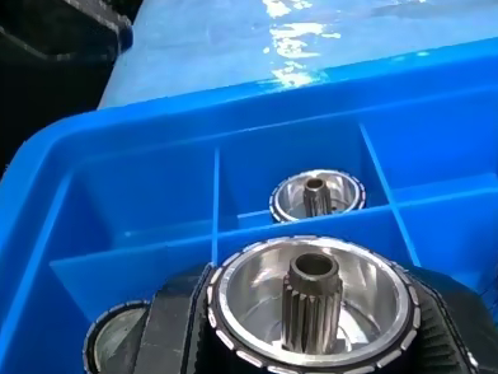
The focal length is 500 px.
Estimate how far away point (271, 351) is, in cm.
7.2
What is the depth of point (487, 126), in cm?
16.9
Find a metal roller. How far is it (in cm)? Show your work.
Position in the image: (311, 336)
Opposite edges: (216, 345), (410, 345)
Size in the image = 410 - 216 = 194 px
True size ≈ 2.9 cm
Depth = focal length · true size / size in the image = 500 · 2.9 / 194 = 7.5 cm
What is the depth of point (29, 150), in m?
0.165
